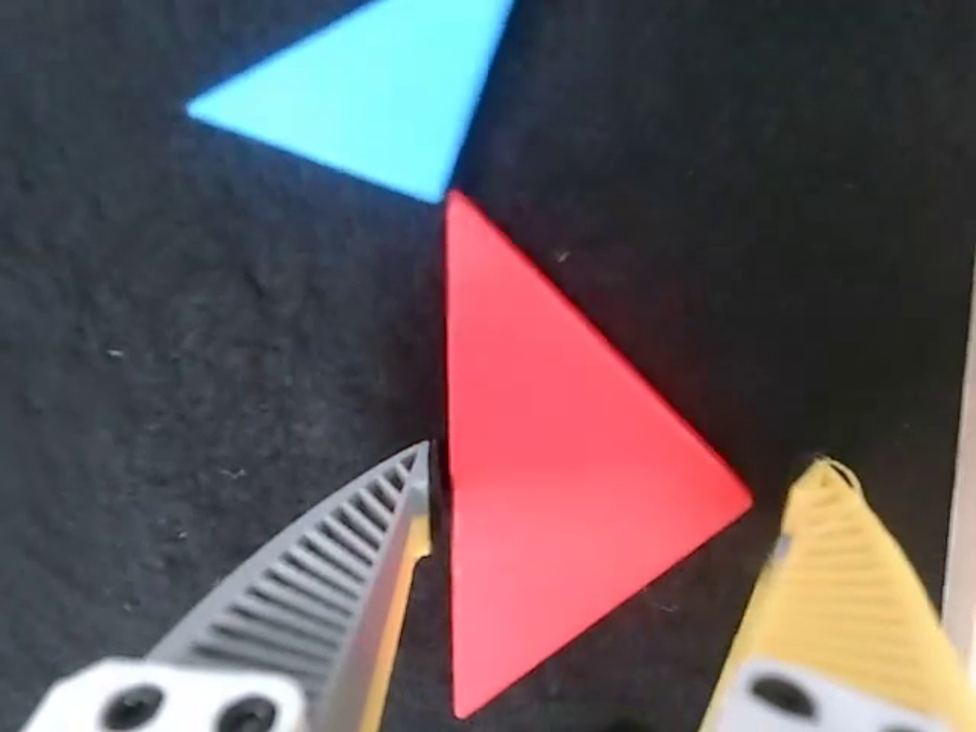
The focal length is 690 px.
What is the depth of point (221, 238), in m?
0.10
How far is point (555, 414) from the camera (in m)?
0.11
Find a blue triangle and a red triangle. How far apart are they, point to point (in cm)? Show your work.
Blue triangle: pixel (371, 98), depth ≈ 8.5 cm
Red triangle: pixel (587, 488), depth ≈ 11.1 cm
Difference in the image plane ≈ 6.1 cm
Depth difference = 11.1 - 8.5 = 2.6 cm
Straight-line distance = √(difference in the image plane² + depth difference²) = √(6.1² + 2.6²) = 6.6 cm
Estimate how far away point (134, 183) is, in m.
0.10
